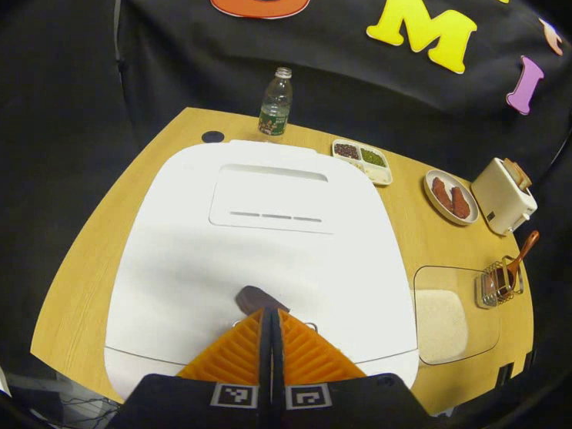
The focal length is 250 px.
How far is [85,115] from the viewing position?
0.48 metres

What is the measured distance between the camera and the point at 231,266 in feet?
0.53

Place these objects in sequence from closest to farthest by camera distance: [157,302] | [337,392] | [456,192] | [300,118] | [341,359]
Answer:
[337,392]
[341,359]
[157,302]
[456,192]
[300,118]

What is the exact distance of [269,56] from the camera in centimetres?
52.4

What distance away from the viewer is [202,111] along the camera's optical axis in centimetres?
59.4

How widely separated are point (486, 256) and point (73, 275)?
847 millimetres

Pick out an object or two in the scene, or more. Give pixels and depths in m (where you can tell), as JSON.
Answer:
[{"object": "white toaster", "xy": [503, 199]}, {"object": "light wooden desk", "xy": [92, 260], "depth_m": 0.285}, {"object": "wire chopstick holder", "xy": [500, 283]}, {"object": "small divided dish", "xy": [362, 159], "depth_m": 0.564}, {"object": "white rice cooker", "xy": [265, 243]}, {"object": "plastic water bottle", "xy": [275, 104]}]

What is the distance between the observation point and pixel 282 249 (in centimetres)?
17.7

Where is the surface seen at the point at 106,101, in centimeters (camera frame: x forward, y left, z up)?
(52.7, 54.8, 40.0)

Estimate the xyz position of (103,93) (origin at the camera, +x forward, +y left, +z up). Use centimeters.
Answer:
(49.9, 54.7, 42.0)

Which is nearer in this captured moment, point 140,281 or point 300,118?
point 140,281

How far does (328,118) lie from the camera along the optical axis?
677mm

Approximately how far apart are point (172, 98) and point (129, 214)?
1.627ft

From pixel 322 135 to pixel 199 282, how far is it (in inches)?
22.30

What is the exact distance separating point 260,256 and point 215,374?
0.330 ft

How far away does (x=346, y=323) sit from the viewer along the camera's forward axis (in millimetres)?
145

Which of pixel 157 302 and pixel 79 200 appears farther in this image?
pixel 79 200

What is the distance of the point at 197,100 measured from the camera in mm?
631
